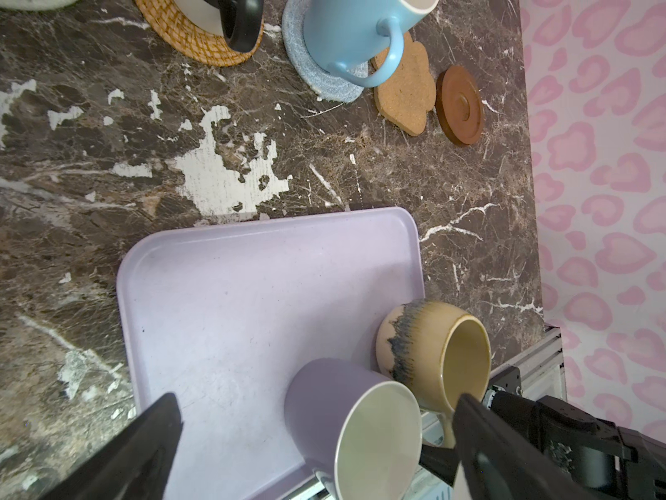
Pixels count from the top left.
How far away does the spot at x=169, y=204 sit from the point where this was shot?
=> About 21 cm from the camera.
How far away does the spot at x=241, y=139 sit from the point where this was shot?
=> About 24 cm from the camera.
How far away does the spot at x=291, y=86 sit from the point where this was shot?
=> About 27 cm from the camera.
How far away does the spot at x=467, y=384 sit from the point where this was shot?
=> About 29 cm from the camera.
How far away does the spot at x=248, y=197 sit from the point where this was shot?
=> About 24 cm from the camera.
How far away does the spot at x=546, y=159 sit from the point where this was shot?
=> About 64 cm from the camera.
